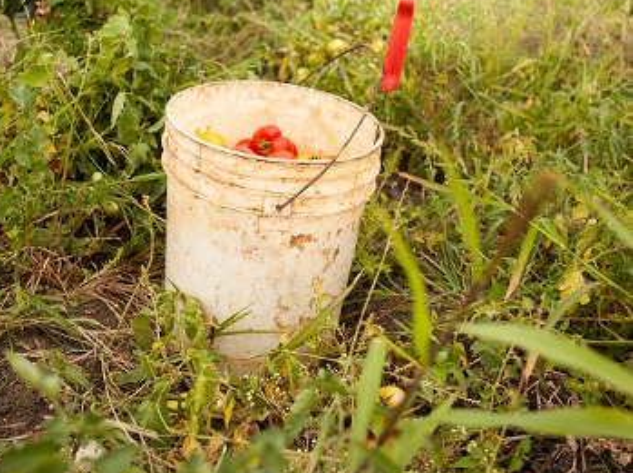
In camera coordinates, the dirty plastic bucket at (251, 214) has a depth of 4.3 feet.
The span of the dirty plastic bucket at (251, 214) from edge to edge is 0.9 feet.
Physically, the dirty plastic bucket at (251, 214) is about 1.3 feet in length.
